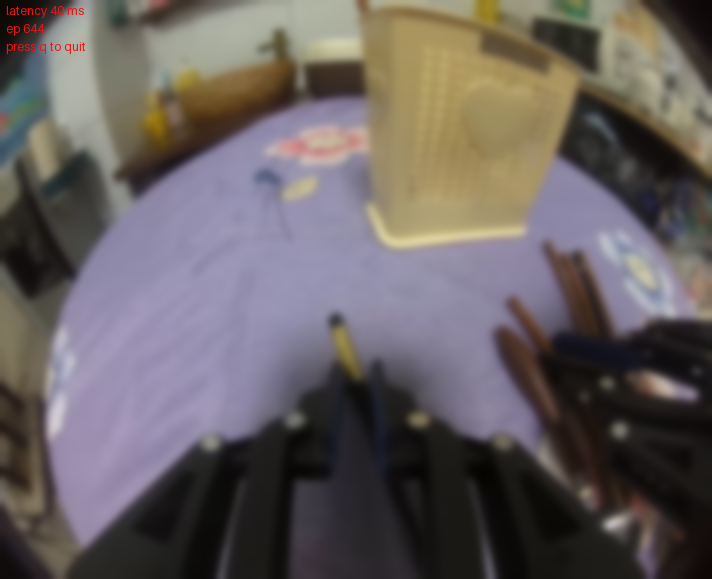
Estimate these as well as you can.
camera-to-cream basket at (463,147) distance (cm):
13.1
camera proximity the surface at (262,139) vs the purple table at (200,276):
purple table at (200,276)
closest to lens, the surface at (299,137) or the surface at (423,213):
surface at (423,213)
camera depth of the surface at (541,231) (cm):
20.3
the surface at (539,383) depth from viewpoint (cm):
11.0
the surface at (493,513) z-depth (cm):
4.9
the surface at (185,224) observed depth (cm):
21.5
